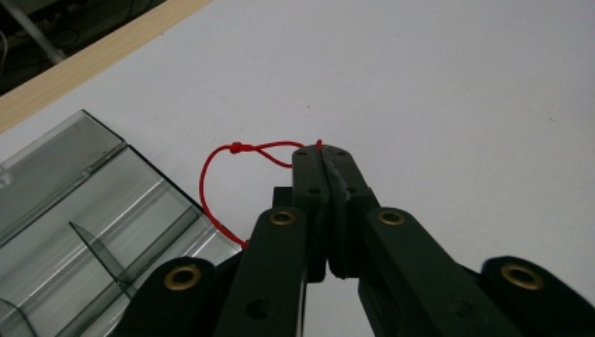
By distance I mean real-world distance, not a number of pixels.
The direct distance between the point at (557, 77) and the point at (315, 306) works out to 28.6 centimetres.
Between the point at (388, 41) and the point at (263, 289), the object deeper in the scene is the point at (388, 41).
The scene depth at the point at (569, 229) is 19.9 centimetres.
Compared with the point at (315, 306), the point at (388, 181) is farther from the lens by 4.1 centimetres.
